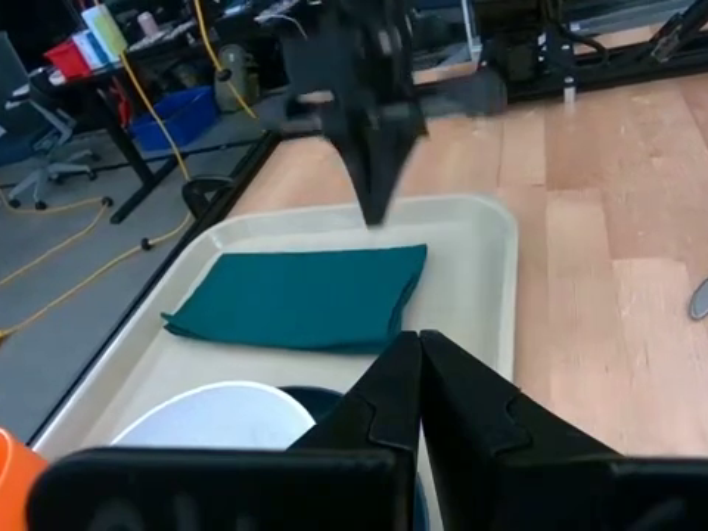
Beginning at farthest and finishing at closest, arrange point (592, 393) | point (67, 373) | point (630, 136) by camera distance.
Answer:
point (67, 373) > point (630, 136) > point (592, 393)

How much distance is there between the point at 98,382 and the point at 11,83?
396.4 centimetres

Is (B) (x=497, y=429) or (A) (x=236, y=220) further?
(A) (x=236, y=220)

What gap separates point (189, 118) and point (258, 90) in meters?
0.565

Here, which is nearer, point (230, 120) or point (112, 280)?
point (112, 280)

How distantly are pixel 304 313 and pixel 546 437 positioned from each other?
37.2 cm

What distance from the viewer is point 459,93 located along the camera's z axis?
299mm

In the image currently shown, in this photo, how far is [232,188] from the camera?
648mm

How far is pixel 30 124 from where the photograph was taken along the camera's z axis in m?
3.606

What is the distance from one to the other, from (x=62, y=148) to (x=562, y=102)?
4648 mm

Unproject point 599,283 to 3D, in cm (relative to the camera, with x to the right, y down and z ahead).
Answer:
(18.7, 1.4, 35.9)

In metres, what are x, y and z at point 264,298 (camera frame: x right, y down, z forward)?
(-0.086, 0.032, 0.459)

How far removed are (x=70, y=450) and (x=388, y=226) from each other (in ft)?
1.127

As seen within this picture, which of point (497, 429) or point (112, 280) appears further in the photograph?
point (112, 280)

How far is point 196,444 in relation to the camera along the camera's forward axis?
28.4cm

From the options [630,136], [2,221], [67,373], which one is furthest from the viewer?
[2,221]

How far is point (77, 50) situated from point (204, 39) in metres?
0.747

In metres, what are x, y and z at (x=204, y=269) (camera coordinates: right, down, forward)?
(-0.167, 0.004, 0.535)

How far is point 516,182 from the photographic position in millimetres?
492

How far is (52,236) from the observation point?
3128 millimetres

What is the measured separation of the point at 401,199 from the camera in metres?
0.487

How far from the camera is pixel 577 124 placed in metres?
0.540

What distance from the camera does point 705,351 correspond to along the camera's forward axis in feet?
0.965
